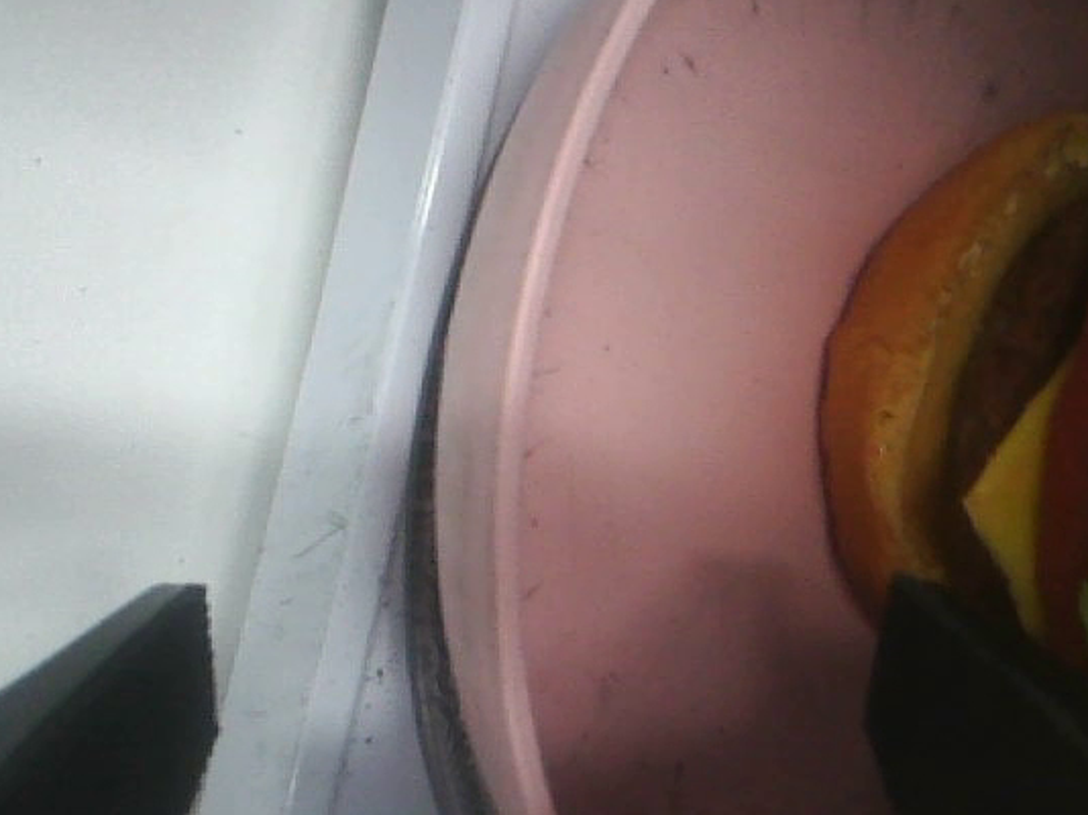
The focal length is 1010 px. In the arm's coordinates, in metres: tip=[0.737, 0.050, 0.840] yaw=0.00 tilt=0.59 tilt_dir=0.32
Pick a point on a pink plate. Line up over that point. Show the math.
Pink plate: at (744, 104)
Where the gripper would land: (505, 629)
Offset right in the image: about 0.070 m
Offset up in the image: about 0.070 m
Image right, in the arm's axes = (cos(yaw), sin(yaw)) = (cos(0.00), sin(0.00)) = (1.000, 0.000)
Image up, in the arm's axes = (-sin(yaw), cos(yaw)) = (0.000, 1.000)
Move = offset right * image right + offset up * image up = 0.070 * (1.000, 0.000) + 0.070 * (0.000, 1.000) = (0.070, 0.070) m
New position = tip + move = (0.737, 0.050) + (0.070, 0.070) = (0.807, 0.120) m
Distance to move = sqrt(0.070^2 + 0.070^2) = 0.099 m
Lined up already (within 0.02 m)? 0.099 >= 0.02, so no
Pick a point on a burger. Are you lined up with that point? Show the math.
Burger: at (1007, 396)
Where the gripper would land: (505, 629)
Offset right in the image: about 0.106 m
Offset up in the image: about 0.019 m
Image right, in the arm's axes = (cos(yaw), sin(yaw)) = (cos(0.00), sin(0.00)) = (1.000, 0.000)
Image up, in the arm's axes = (-sin(yaw), cos(yaw)) = (0.000, 1.000)
Move = offset right * image right + offset up * image up = 0.106 * (1.000, 0.000) + 0.019 * (0.000, 1.000) = (0.106, 0.019) m
New position = tip + move = (0.737, 0.050) + (0.106, 0.019) = (0.843, 0.069) m
Distance to move = sqrt(0.106^2 + 0.019^2) = 0.108 m
Lined up (within 0.02 m)? 0.108 >= 0.02, so no
